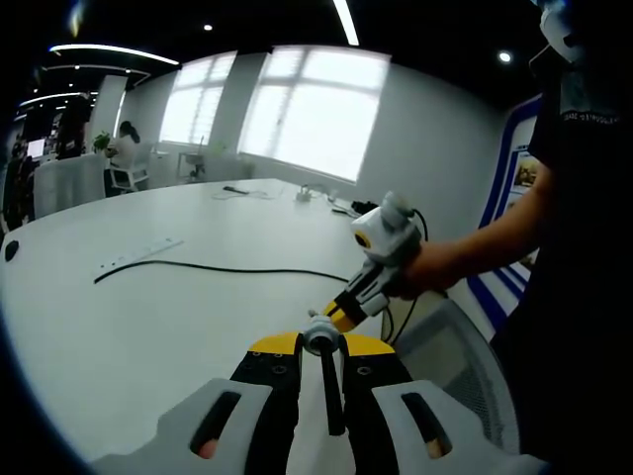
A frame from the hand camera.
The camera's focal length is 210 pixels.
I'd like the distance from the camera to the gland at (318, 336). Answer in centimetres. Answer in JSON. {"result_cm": 11.9}
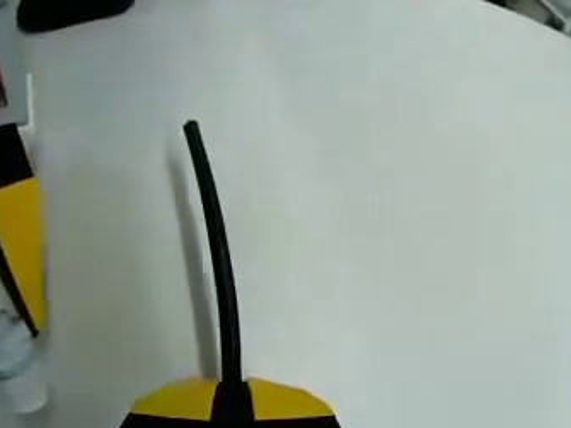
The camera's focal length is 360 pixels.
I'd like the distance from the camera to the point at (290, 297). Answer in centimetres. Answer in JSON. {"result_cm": 14.5}
